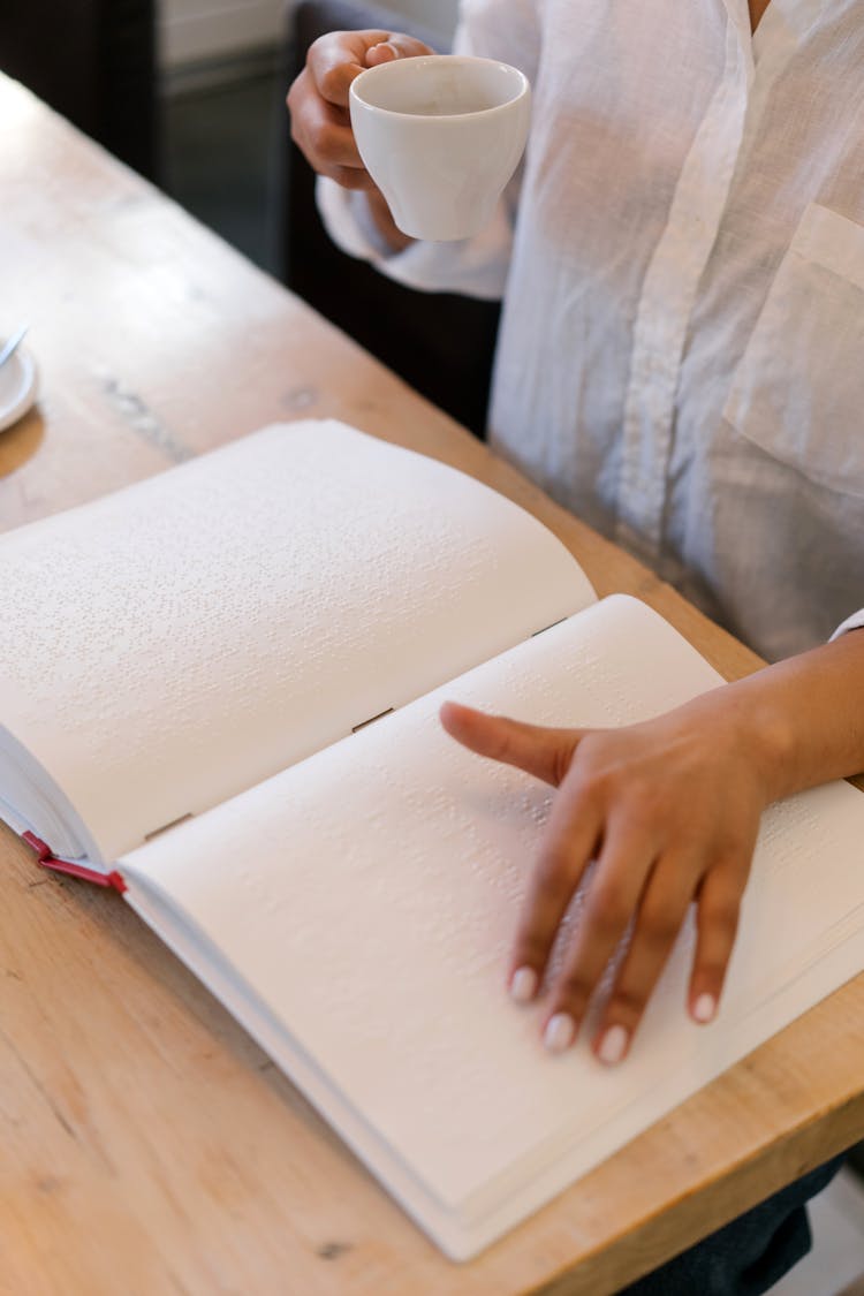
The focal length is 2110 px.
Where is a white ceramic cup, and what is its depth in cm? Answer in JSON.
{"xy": [440, 138], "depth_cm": 86.1}
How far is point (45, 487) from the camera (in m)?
1.048
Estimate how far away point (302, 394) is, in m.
1.123
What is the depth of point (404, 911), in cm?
77.4
